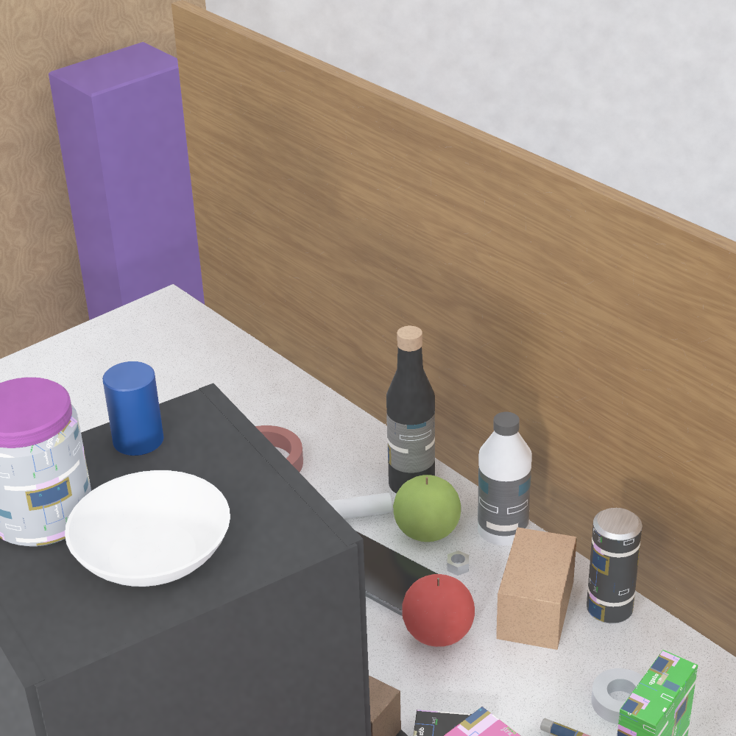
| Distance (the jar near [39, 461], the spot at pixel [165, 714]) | 0.7 feet. |
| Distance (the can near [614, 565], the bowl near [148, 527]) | 2.0 feet. |
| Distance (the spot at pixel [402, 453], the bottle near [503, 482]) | 0.5 feet. |
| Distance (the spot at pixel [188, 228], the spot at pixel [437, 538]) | 3.8 feet. |
